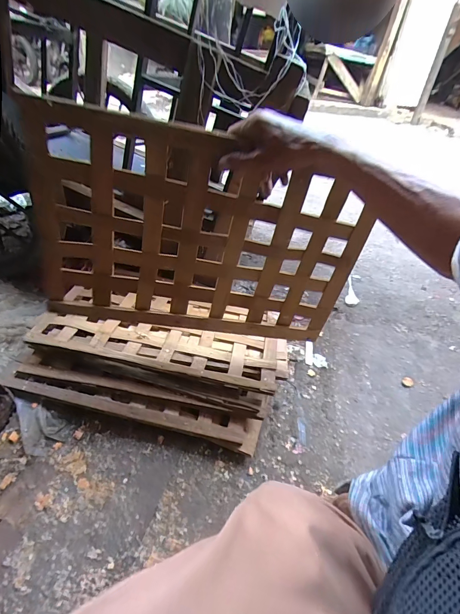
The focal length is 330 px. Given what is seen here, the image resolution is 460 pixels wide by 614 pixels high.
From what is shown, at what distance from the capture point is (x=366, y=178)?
0.479 meters

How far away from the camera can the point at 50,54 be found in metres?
1.146

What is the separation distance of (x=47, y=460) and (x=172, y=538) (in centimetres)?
27.5

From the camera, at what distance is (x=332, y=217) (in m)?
0.548

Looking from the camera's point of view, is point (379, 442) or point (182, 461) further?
point (379, 442)

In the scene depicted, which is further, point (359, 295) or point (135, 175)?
point (359, 295)

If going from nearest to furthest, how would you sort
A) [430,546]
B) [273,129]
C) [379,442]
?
[430,546] < [273,129] < [379,442]

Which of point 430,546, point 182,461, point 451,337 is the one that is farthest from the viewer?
point 451,337

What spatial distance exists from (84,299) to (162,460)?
34.9 centimetres

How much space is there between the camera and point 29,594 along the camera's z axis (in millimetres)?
486

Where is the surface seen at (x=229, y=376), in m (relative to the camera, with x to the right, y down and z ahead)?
(-0.001, 0.144, 0.683)

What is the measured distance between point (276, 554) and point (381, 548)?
133mm

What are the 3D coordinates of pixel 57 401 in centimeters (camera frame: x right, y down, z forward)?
(-34.9, 19.2, 66.6)

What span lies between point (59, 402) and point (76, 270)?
285 mm

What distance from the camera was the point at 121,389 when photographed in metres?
0.686

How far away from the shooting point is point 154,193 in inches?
19.99

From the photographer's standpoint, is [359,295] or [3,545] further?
[359,295]

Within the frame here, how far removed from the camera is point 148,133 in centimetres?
44.8

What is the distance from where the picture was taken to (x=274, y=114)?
44.5 centimetres

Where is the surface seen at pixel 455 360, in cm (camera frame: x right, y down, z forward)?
(66.1, 15.7, 96.4)

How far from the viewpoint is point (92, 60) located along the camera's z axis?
1.152m

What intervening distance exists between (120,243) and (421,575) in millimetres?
536

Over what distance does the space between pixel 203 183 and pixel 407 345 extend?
829 mm
